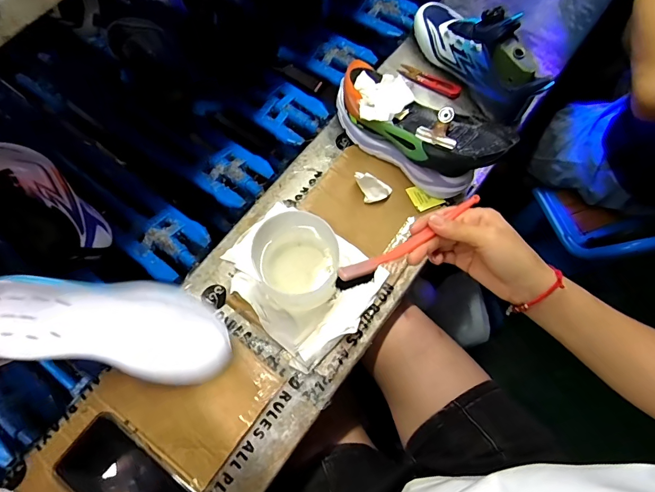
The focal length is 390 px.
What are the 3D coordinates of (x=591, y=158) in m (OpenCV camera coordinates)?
(0.494, -0.162, 0.708)

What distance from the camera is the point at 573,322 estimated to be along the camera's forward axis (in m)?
0.343

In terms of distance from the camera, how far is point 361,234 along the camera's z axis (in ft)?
1.693

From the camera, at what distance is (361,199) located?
53.3 cm

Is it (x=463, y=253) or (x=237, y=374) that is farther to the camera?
(x=237, y=374)

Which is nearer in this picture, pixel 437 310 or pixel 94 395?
pixel 94 395

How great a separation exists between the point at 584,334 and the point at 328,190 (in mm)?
348

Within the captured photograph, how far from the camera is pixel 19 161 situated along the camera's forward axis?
0.572 meters

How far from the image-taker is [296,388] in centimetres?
45.0

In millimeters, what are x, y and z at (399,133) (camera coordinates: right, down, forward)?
(93, -142, 495)

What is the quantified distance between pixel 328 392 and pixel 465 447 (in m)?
0.191

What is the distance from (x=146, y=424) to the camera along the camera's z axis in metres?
0.440

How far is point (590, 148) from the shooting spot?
705mm

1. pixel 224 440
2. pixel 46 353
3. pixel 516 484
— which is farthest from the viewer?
pixel 224 440

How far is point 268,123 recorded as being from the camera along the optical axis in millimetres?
637

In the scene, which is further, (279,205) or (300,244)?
(279,205)

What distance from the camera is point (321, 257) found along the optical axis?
48.5 cm

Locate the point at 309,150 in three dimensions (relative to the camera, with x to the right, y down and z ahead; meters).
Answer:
(-0.024, -0.138, 0.574)

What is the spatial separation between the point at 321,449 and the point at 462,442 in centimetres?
21.1

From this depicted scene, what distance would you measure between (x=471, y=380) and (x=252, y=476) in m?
0.296

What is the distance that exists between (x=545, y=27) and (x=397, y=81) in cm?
34.9

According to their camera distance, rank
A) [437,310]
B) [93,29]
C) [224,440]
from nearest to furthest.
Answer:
[224,440] < [93,29] < [437,310]

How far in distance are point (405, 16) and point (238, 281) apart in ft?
1.862
